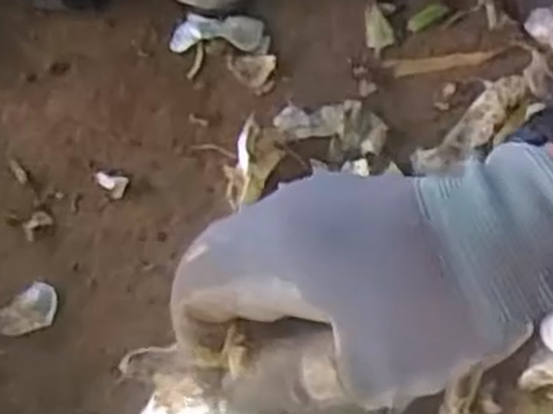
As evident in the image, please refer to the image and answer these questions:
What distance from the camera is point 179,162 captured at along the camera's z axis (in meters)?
0.681

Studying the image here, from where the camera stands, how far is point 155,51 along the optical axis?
717mm

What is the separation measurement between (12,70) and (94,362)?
250 millimetres

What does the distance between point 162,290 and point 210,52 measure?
213mm

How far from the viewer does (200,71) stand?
2.338 ft

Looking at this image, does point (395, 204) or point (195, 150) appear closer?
point (395, 204)

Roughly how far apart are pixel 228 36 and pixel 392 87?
0.464 ft

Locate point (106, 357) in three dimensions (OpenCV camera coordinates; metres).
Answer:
(-0.118, 0.105, 0.615)

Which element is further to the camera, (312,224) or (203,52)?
(203,52)

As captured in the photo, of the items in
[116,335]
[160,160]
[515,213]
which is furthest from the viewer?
[160,160]

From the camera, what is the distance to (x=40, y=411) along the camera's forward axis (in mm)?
609

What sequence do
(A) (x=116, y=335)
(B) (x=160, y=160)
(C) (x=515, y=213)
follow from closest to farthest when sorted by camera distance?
(C) (x=515, y=213) → (A) (x=116, y=335) → (B) (x=160, y=160)

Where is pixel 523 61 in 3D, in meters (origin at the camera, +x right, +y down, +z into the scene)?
(0.196, -0.115, 0.696)

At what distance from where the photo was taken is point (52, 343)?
622mm

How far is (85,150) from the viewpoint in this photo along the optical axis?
2.229 feet

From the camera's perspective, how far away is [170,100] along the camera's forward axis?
70.1 cm

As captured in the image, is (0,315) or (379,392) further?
(0,315)

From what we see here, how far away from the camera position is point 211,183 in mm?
676

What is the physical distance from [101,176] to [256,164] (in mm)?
118

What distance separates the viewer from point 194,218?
0.659m

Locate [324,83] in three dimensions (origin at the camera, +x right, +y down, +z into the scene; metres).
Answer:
(0.039, -0.100, 0.714)

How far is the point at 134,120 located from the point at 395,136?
20.4cm

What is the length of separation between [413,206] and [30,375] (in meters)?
0.423
